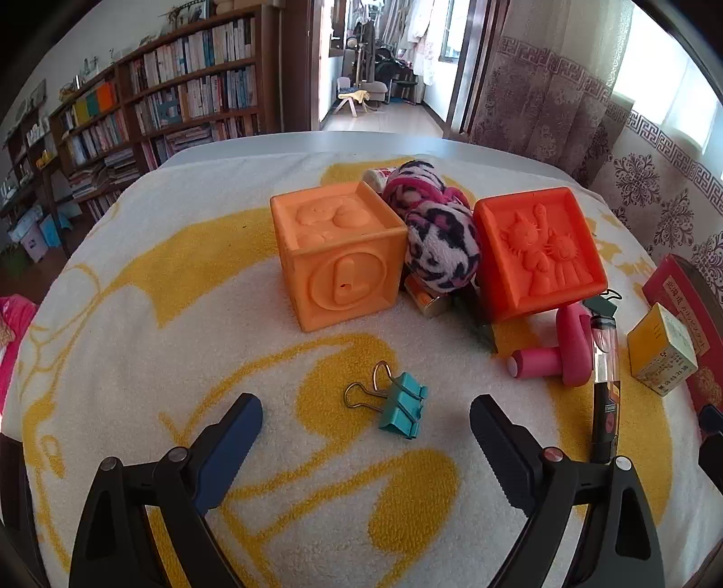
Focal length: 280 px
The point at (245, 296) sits 6.0 in from the camera.
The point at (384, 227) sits 4.7 in from the camera.
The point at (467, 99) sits 35.7 in from the camera.
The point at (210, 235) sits 7.3 in from the camera.
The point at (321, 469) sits 4.0 in from the camera.
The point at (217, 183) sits 9.6 in from the camera.
